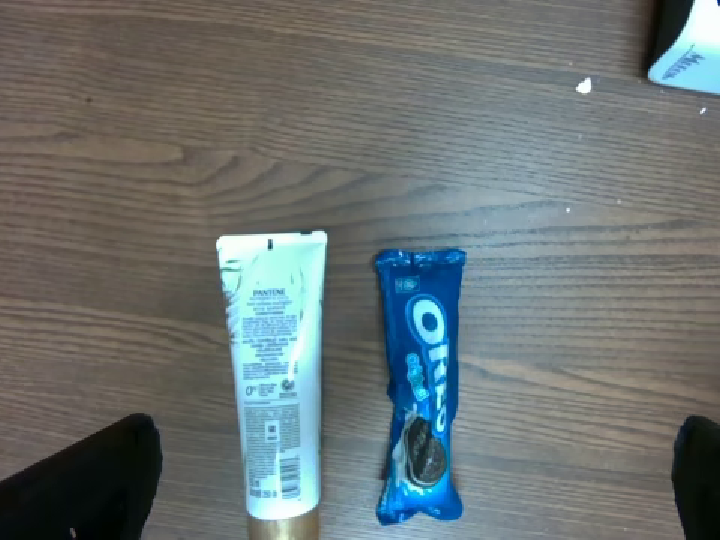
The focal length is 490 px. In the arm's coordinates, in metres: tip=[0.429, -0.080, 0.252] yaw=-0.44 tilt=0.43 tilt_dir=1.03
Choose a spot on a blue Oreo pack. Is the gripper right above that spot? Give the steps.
Blue Oreo pack: at (419, 276)
Going straight down, the gripper lands at: (393, 310)
Offset right in the picture ~ 0.018 m
Offset up in the picture ~ 0.023 m
Picture right, in the arm's axes = (cos(yaw), sin(yaw)) = (cos(-0.44), sin(-0.44)) = (0.905, -0.426)
Picture up, in the arm's axes = (-sin(yaw), cos(yaw)) = (0.426, 0.905)
Move = offset right * picture right + offset up * picture up = 0.018 * (0.905, -0.426) + 0.023 * (0.426, 0.905) = (0.026, 0.013) m
Target = tip + move = (0.429, -0.080) + (0.026, 0.013) = (0.455, -0.067) m
Length of the move = sqrt(0.026**2 + 0.013**2) = 0.029 m
Lined up (within 0.02 m)? 0.029 >= 0.02, so no
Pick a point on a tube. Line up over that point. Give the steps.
Tube: at (273, 263)
Going straight down, the gripper lands at: (393, 310)
Offset right in the picture ~ -0.083 m
Offset up in the picture ~ 0.031 m
Picture right, in the arm's axes = (cos(yaw), sin(yaw)) = (cos(-0.44), sin(-0.44)) = (0.905, -0.426)
Picture up, in the arm's axes = (-sin(yaw), cos(yaw)) = (0.426, 0.905)
Move = offset right * picture right + offset up * picture up = -0.083 * (0.905, -0.426) + 0.031 * (0.426, 0.905) = (-0.062, 0.063) m
Target = tip + move = (0.429, -0.080) + (-0.062, 0.063) = (0.367, -0.017) m
Length of the move = sqrt((-0.062)**2 + 0.063**2) = 0.088 m
Lined up already (within 0.02 m)? 0.088 >= 0.02, so no
